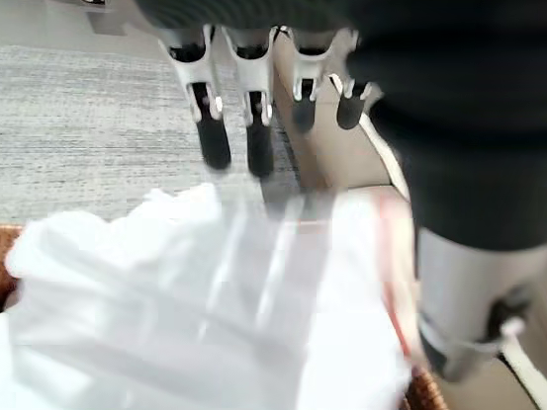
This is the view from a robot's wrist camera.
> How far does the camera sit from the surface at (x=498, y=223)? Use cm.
6.2
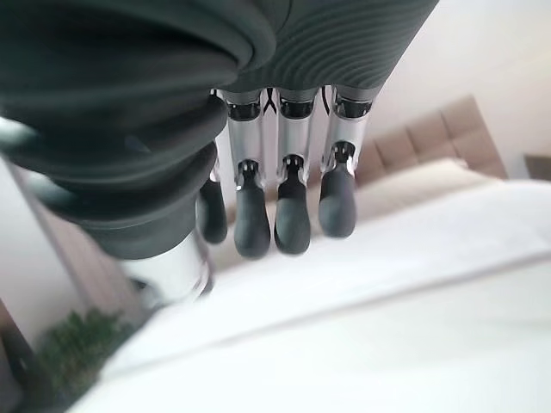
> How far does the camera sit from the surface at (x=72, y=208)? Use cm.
6.8
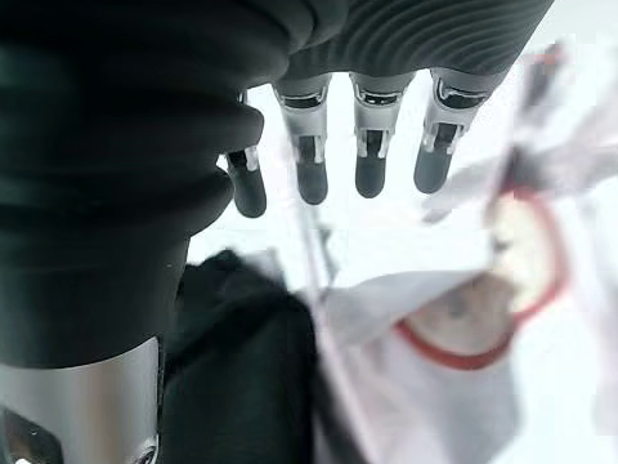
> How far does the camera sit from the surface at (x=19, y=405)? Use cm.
6.9
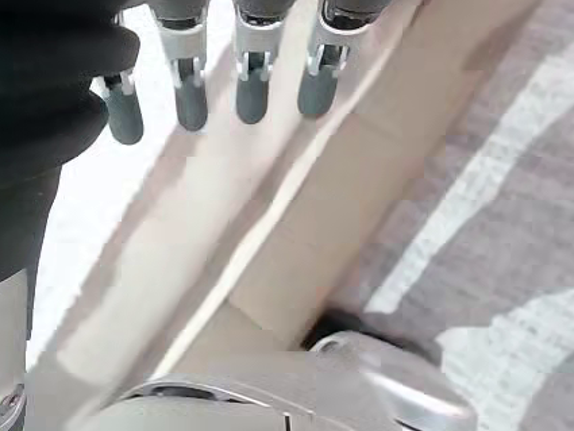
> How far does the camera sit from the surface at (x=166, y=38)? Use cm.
14.0
